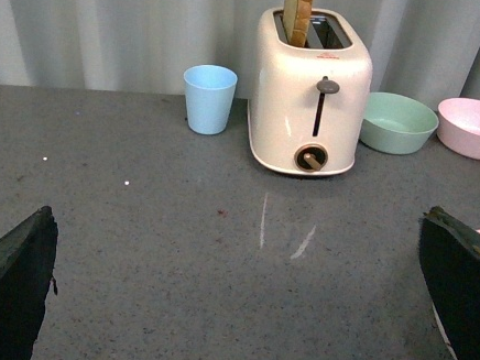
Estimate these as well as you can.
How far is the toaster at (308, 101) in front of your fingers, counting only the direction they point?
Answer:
approx. 37.8 centimeters
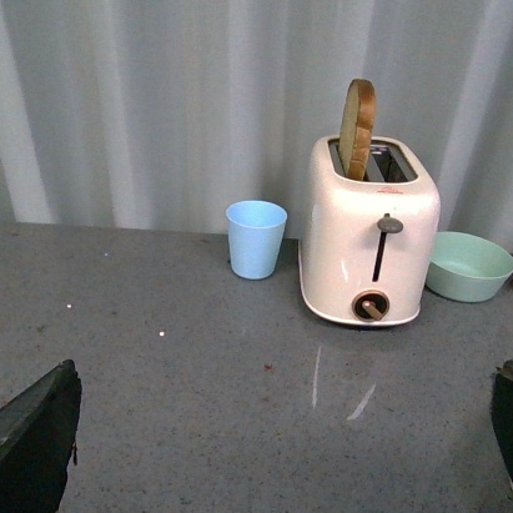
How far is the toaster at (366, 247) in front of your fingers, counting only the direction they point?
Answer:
approx. 37.8 centimeters
